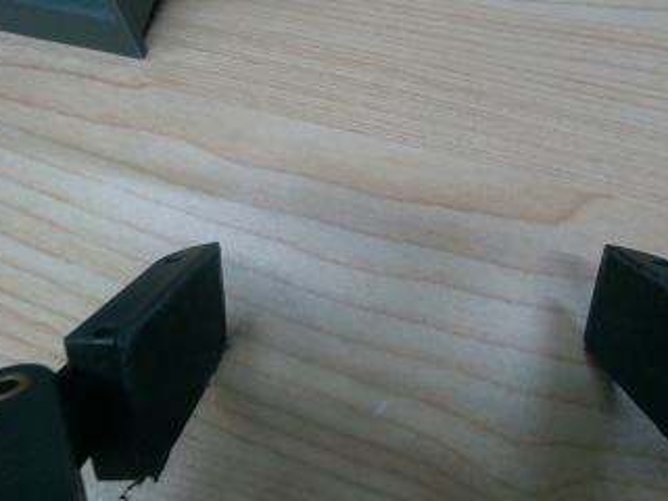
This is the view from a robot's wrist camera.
Relative to the camera, pixel [330, 84] sits at a depth of 0.140 metres.
Relative to the camera, pixel [583, 165] sits at a depth of 0.122 metres.
Measured in 3D, the distance from pixel [330, 84] to pixel [510, 92] is 0.055 metres.
Relative to the camera, pixel [343, 153] sits at a depth of 0.127 metres.
